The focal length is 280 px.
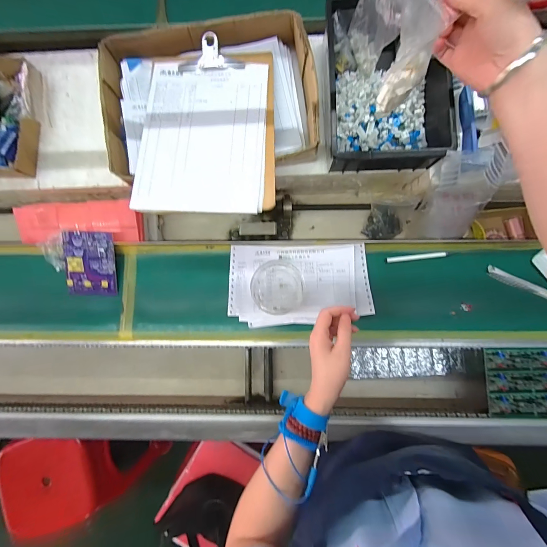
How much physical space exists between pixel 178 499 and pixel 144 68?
3.300ft

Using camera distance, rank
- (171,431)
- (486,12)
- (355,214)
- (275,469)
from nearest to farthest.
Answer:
(486,12) → (275,469) → (171,431) → (355,214)

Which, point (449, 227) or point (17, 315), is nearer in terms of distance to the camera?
point (449, 227)

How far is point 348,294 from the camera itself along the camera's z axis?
1.788ft

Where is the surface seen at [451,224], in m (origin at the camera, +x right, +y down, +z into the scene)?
(0.366, -0.100, 0.584)

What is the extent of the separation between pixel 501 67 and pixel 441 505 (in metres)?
0.38

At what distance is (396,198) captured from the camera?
0.58 meters

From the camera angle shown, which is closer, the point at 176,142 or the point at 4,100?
the point at 176,142

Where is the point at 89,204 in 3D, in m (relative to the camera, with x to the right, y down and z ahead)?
(-0.377, -0.142, 0.582)

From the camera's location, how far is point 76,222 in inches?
22.76

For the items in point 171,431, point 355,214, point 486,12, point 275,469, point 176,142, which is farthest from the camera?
point 355,214

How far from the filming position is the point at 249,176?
468mm

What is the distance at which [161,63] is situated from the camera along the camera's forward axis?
515 millimetres

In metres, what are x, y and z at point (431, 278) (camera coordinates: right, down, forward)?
(0.312, 0.009, 0.559)

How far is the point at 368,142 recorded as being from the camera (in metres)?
0.53

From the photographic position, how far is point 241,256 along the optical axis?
54.8cm

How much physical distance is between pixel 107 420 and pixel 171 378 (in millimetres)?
149

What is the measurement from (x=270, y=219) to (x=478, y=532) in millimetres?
575

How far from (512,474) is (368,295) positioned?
71.2 cm

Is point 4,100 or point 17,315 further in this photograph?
point 17,315

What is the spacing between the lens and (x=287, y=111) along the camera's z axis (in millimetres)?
522

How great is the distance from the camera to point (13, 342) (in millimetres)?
578

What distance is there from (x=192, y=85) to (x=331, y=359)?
513 mm
